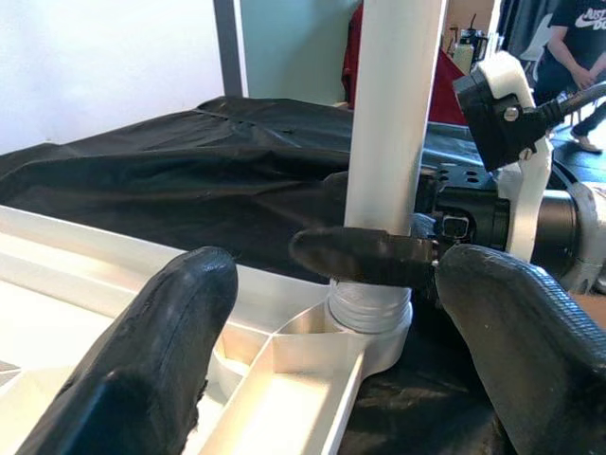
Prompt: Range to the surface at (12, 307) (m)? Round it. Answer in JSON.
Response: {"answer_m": 0.26}

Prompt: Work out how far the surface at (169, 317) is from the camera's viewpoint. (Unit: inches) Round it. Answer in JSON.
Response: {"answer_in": 3}

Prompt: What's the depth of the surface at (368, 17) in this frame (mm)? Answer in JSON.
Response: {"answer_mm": 161}

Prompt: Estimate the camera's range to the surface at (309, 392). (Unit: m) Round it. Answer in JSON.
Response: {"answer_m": 0.20}

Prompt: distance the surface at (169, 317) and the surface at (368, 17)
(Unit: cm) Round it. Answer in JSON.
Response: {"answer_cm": 15}

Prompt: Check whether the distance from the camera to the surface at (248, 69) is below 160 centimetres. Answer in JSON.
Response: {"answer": true}

